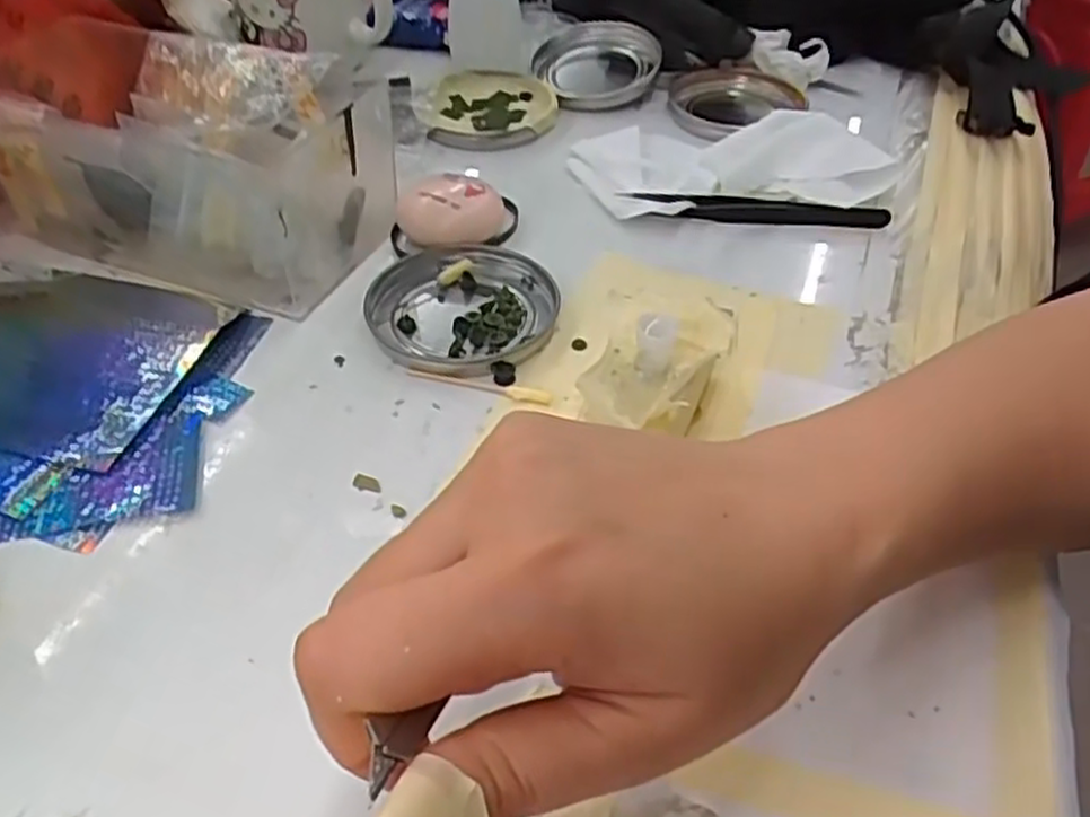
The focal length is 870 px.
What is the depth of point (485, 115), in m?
0.49
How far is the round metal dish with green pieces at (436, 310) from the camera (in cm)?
36.6
